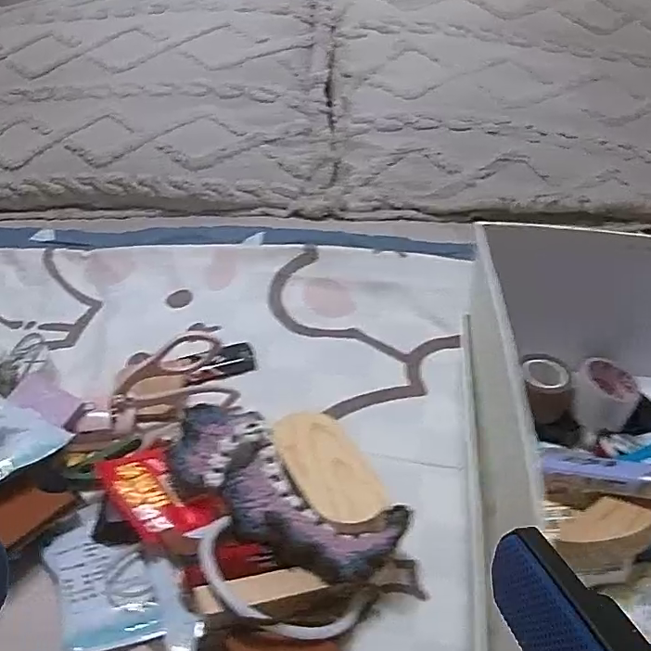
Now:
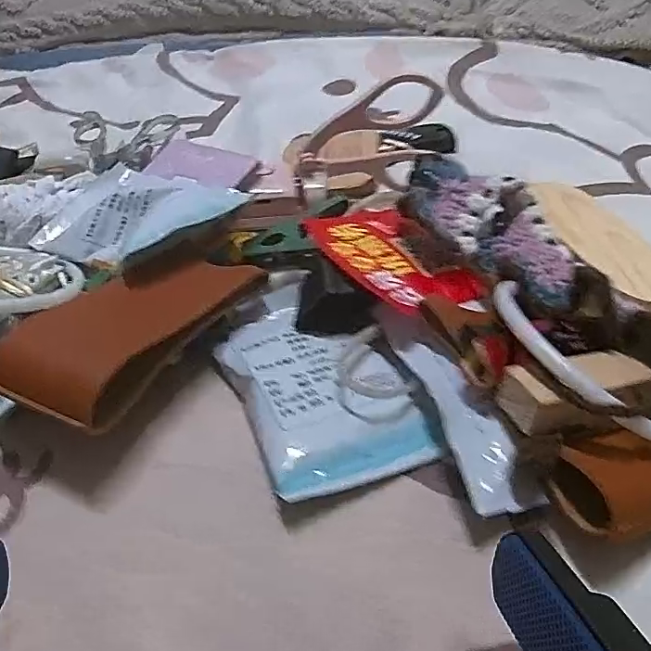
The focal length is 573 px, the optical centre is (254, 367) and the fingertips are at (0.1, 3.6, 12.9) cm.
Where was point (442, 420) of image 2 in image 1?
[164, 613]
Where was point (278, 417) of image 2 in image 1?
[68, 604]
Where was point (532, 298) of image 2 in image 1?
[242, 528]
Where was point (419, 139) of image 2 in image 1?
[223, 362]
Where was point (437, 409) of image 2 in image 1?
[162, 606]
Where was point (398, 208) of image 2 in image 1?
[169, 449]
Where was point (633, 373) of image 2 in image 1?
[302, 586]
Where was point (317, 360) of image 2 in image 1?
[100, 564]
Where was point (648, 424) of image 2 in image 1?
[288, 628]
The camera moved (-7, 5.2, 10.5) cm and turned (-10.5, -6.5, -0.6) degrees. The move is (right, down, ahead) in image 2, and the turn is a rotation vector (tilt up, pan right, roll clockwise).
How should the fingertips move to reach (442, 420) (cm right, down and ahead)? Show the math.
Same point in image 1: (164, 613)
Lens distortion: too large to triangulate
Depth by eye ≈ 16.1 cm
Right of the camera ≈ 5.5 cm
Down from the camera ≈ 1.6 cm
Offset = (right, down, depth) − fingertips = (5.5, 1.6, 16.1) − (0.1, 3.6, 12.9) = (5.4, -2.0, 3.2) cm
Would the fingertips close on that exact spot? no
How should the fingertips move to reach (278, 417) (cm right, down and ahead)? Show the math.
Same point in image 1: (68, 604)
Lens distortion: too large to triangulate
Depth by eye ≈ 17.9 cm
Right of the camera = (x − centre x) × depth / focal length = (278 − 254) × 17.9 / 573 = 0.7 cm
Down from the camera = (y − centre y) × depth / focal length = (417 − 367) × 17.9 / 573 = 1.6 cm
Offset = (right, down, depth) − fingertips = (0.7, 1.6, 17.9) − (0.1, 3.6, 12.9) = (0.6, -2.0, 5.0) cm
Would the fingertips close on that exact spot? no
